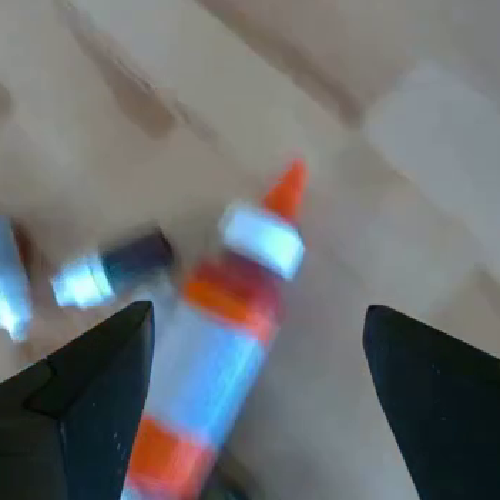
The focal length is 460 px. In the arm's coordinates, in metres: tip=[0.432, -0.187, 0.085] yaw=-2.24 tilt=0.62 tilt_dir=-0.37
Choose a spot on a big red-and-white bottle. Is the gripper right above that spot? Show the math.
Big red-and-white bottle: at (212, 349)
Where the gripper would land: (291, 339)
Error right in the picture ≈ -0.022 m
Error up in the picture ≈ -0.005 m
Picture right, in the arm's axes = (cos(yaw), sin(yaw)) = (cos(-2.24), sin(-2.24)) = (-0.620, -0.784)
Picture up, in the arm's axes = (-sin(yaw), cos(yaw)) = (0.784, -0.620)
Move = error right × picture right + error up × picture up = -0.022 × (-0.620, -0.784) + (-0.005) × (0.784, -0.620) = (0.010, 0.020) m
Goal = tip + move = (0.432, -0.187) + (0.010, 0.020) = (0.442, -0.167) m
Distance to move = √(0.010² + 0.020²) = 0.022 m
Lined up (within 0.02 m)? 0.022 ≥ 0.02, so no
